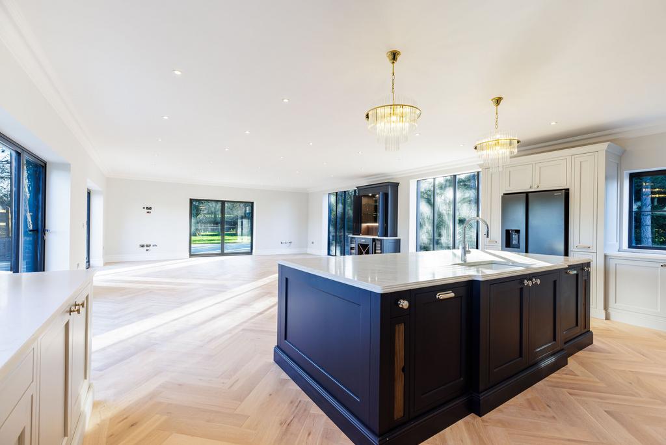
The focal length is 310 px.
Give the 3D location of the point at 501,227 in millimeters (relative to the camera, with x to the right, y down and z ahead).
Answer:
(2813, 76, 5148)

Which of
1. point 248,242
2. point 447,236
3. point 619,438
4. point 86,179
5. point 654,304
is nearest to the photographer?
point 619,438

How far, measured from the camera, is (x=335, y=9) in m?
2.01

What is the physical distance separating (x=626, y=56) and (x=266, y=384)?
3902 mm

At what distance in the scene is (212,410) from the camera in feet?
6.70

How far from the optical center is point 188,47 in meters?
2.47

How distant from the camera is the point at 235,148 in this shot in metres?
5.79

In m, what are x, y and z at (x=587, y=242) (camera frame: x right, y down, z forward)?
(3.56, 0.27, 4.30)

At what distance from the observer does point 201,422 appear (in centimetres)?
191

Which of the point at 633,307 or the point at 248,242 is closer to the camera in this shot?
the point at 633,307

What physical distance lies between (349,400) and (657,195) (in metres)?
5.01

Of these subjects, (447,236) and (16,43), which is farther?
(447,236)

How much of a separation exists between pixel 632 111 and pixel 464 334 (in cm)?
378

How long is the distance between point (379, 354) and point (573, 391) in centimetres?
186

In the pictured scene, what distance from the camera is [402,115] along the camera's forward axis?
100 inches

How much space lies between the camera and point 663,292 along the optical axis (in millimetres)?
3826

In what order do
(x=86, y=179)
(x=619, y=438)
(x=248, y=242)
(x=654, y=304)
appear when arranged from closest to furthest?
(x=619, y=438) → (x=654, y=304) → (x=86, y=179) → (x=248, y=242)

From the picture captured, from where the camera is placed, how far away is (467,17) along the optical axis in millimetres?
2072

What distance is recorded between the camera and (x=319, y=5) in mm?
1984

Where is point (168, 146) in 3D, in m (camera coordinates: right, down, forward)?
(-3.05, -1.41, 5.72)

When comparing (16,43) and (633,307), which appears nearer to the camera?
(16,43)

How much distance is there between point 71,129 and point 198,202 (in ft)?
20.5

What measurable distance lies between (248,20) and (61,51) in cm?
173
